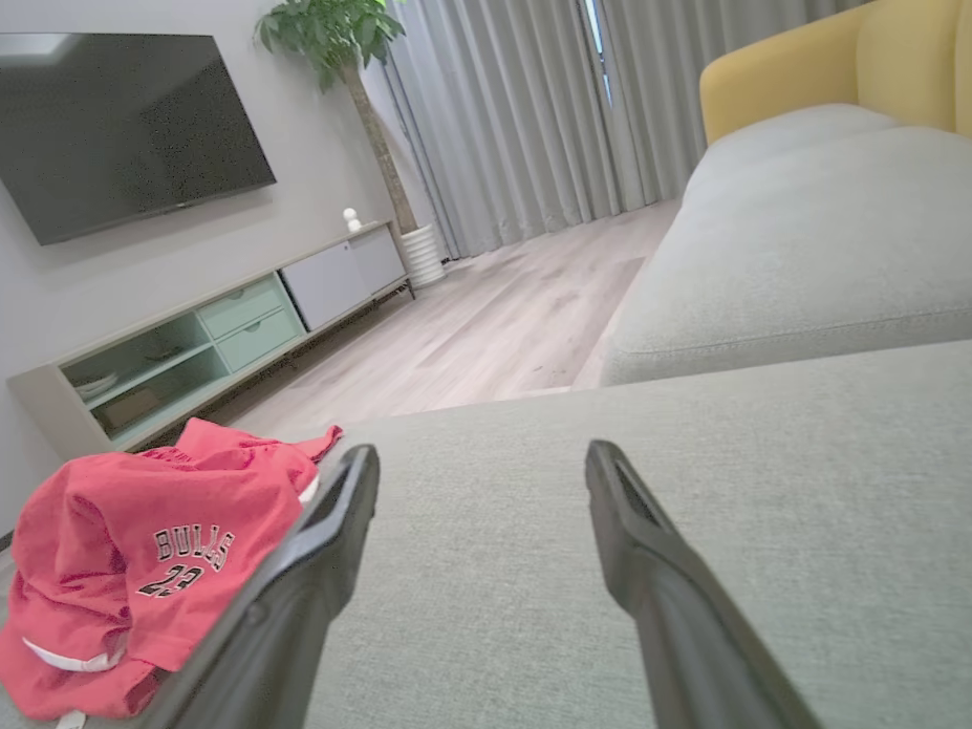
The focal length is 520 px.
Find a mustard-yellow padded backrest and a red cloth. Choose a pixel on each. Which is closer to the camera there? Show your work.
Mustard-yellow padded backrest: pixel (905, 43), depth ≈ 130.9 cm
Red cloth: pixel (150, 529), depth ≈ 35.5 cm
Depths: 35.5 < 130.9
Closer to the camera: red cloth
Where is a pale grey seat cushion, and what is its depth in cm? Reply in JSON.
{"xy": [877, 237], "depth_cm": 55.3}
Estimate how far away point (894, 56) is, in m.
1.415
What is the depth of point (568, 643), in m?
0.218
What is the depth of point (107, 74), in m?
2.017
